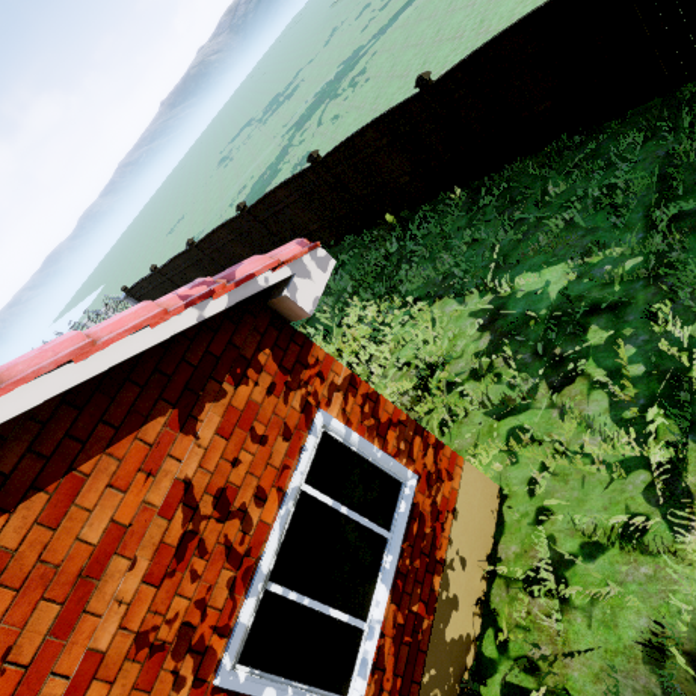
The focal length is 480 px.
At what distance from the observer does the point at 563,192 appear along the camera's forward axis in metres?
8.09

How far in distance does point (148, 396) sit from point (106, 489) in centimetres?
62

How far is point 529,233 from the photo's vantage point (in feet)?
26.7

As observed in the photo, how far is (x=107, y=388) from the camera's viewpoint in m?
3.13

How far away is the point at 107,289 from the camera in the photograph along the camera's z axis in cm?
4980

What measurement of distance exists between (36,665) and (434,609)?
339 centimetres

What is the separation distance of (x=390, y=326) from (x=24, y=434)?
7.27m

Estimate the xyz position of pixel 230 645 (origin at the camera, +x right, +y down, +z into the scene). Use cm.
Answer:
(-80, 199, 344)

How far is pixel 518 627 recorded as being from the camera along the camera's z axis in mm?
5056

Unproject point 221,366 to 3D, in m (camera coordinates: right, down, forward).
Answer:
(-0.97, 0.12, 3.70)

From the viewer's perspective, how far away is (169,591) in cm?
325

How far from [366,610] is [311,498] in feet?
3.65

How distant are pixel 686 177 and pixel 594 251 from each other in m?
1.52

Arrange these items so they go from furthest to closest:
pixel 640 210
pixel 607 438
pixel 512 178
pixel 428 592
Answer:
pixel 512 178 > pixel 640 210 > pixel 607 438 > pixel 428 592

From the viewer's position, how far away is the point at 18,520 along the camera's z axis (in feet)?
9.00

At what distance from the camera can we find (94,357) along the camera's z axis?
2.82 meters

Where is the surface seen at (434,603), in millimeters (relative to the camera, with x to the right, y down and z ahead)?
(826, 2432, 4897)

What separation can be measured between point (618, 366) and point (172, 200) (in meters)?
60.3

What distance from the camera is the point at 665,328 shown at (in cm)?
560

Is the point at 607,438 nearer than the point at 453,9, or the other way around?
the point at 607,438

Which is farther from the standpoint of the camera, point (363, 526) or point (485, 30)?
point (485, 30)

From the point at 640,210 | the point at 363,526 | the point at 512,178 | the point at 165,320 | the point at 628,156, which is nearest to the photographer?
the point at 165,320

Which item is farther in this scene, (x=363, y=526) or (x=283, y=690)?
(x=363, y=526)
